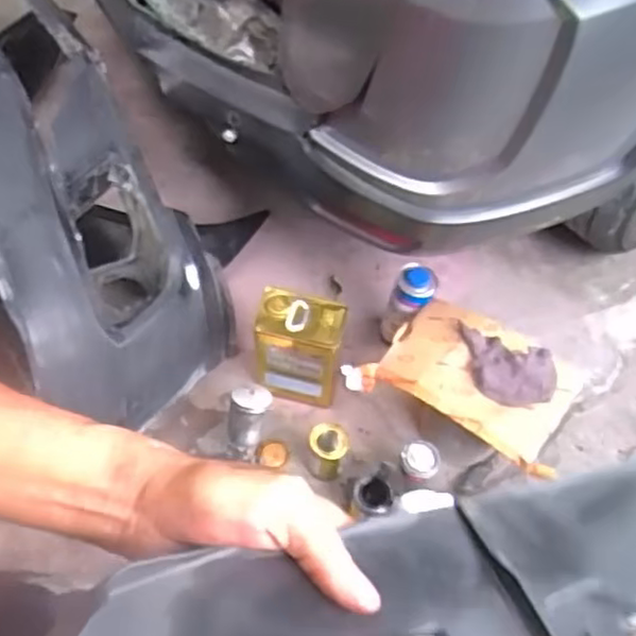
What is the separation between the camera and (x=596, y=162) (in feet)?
3.918

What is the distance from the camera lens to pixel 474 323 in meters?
1.330

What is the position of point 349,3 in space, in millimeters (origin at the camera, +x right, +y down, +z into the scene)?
(48, -478, 1096)

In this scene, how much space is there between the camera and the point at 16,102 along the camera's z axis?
124.1cm

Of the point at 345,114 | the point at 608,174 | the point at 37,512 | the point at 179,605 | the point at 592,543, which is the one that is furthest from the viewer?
the point at 608,174

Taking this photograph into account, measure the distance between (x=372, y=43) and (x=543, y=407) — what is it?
0.670m

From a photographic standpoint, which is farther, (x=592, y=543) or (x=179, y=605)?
(x=592, y=543)

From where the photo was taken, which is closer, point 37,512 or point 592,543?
point 37,512

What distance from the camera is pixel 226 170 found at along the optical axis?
1692 mm

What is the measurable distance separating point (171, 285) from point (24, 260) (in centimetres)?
25.5

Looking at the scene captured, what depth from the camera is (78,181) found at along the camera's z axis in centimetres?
129.7

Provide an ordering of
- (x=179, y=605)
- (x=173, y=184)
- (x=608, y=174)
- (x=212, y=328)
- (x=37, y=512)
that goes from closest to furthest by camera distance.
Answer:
(x=179, y=605)
(x=37, y=512)
(x=608, y=174)
(x=212, y=328)
(x=173, y=184)

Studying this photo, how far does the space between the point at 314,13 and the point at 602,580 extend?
1063 millimetres

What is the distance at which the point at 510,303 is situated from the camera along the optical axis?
1.630m

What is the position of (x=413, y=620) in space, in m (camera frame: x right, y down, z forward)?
(0.045, 0.142, 0.327)

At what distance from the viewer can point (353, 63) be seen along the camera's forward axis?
1.093 metres

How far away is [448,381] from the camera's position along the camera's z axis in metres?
1.272

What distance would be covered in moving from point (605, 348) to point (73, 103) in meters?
1.207

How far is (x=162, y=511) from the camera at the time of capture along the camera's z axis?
1.074ft

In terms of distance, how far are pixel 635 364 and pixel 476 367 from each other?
482 mm

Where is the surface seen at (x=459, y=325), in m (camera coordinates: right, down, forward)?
(0.265, 0.015, 1.332)

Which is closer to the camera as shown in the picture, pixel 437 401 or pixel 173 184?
pixel 437 401

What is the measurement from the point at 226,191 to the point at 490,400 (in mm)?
827
